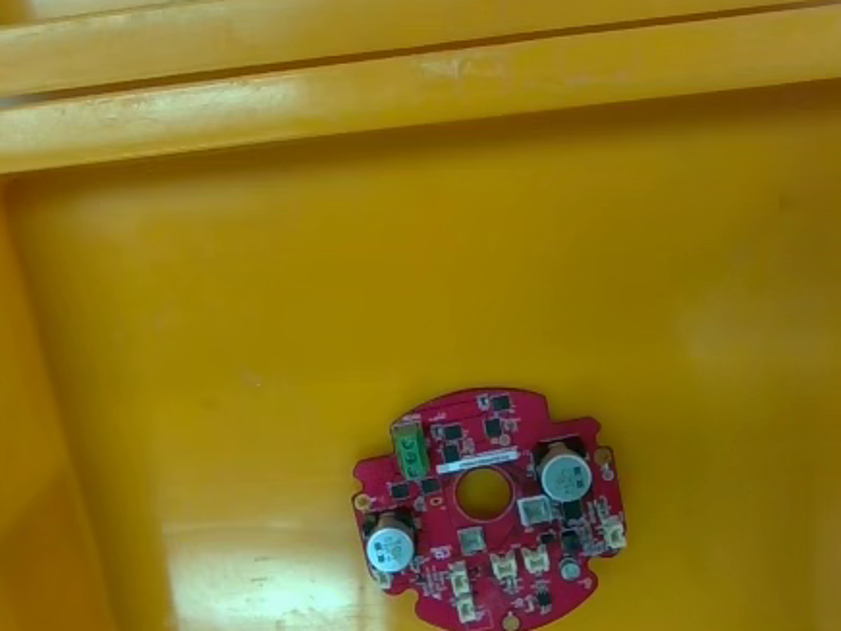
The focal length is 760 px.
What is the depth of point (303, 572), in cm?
28.6
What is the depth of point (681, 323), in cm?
24.8
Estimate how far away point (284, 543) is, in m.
0.283
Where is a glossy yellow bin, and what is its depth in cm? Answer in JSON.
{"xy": [353, 89], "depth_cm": 17.1}
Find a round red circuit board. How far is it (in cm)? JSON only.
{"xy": [483, 508], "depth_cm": 26.8}
